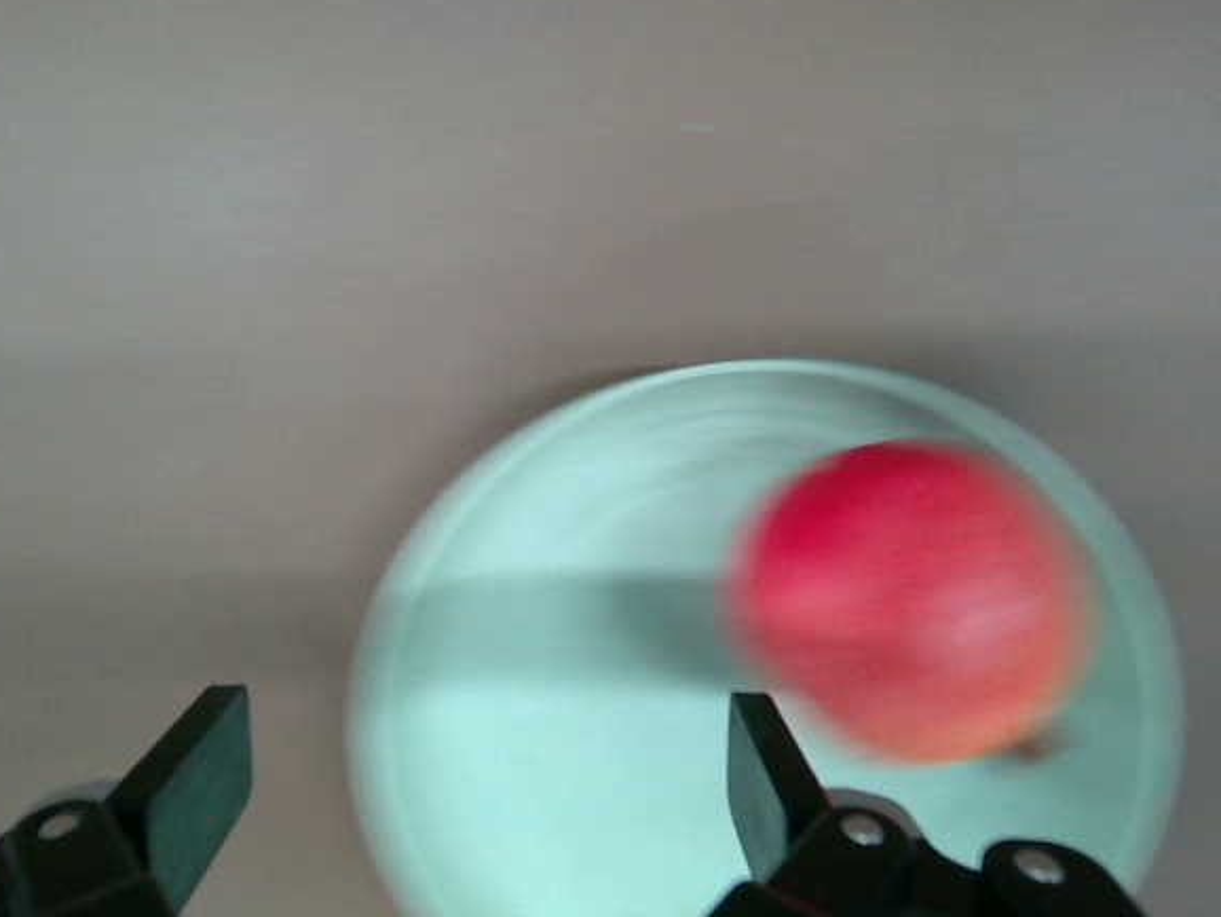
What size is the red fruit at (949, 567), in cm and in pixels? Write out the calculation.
Real span ≈ 7.2 cm
Edge pixels: (812, 705), (1028, 488)
Span in the image = sqrt((1028 - 812)^2 + (705 - 488)^2) = 306 px
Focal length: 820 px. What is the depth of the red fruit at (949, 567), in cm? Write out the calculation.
Distance from the camera = focal length * real span / span in the image = 820 * 7.2 / 306 = 19.3 cm
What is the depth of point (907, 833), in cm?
10.6
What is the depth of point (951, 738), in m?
0.182
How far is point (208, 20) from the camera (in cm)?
23.6
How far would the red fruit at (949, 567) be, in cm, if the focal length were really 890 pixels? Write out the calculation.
Distance from the camera = focal length * real span / span in the image = 890 * 7.2 / 306 = 20.9 cm
